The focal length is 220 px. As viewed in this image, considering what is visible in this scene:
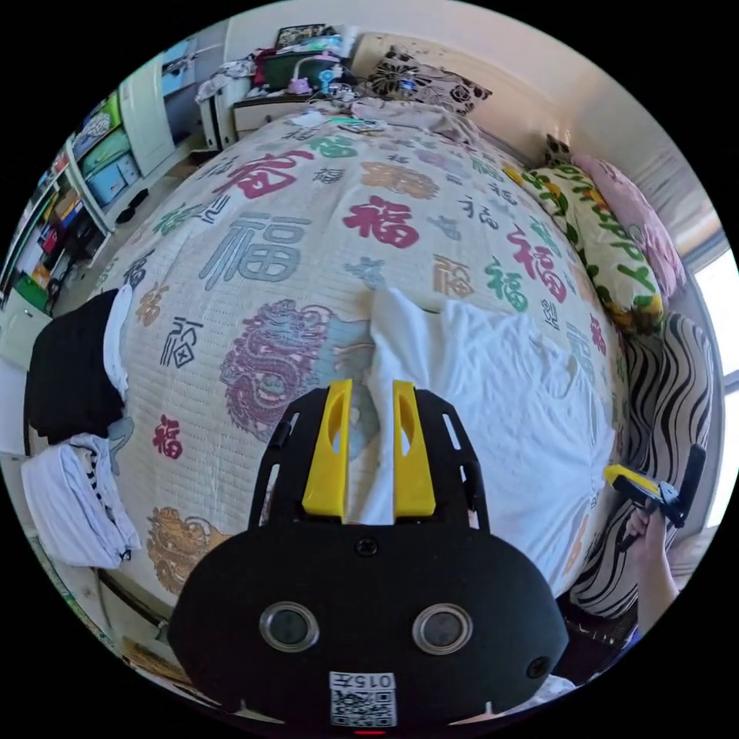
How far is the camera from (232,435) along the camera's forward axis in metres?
0.207

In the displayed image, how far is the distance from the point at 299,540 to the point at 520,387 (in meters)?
0.350

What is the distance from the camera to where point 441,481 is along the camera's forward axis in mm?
67

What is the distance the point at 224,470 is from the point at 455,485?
0.818ft

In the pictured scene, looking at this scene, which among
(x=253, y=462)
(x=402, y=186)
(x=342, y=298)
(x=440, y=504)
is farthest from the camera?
(x=402, y=186)

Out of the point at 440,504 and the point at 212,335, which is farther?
the point at 212,335

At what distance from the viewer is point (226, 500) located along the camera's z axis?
0.635 ft

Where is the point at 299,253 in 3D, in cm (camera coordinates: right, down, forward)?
(-10.4, -17.5, 27.0)

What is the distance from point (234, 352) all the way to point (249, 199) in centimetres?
30.6

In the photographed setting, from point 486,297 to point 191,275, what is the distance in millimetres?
465

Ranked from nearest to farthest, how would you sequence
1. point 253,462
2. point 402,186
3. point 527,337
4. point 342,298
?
1. point 253,462
2. point 342,298
3. point 527,337
4. point 402,186

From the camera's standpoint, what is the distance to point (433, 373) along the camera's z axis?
26.8 cm

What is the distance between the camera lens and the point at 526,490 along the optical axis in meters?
0.261

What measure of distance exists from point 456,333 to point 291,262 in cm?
25.2

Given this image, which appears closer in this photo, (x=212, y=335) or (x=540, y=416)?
(x=212, y=335)

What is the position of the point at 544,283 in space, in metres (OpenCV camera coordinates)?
(0.408, -0.219, 0.385)

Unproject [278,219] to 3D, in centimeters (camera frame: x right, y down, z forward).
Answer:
(-15.4, -25.5, 27.8)

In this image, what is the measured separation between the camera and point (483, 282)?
0.327 metres

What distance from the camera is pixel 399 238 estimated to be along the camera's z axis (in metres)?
0.313

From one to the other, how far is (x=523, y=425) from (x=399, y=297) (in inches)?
10.54

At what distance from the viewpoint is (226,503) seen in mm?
193

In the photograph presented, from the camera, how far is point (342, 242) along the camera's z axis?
0.289 meters

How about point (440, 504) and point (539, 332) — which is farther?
point (539, 332)
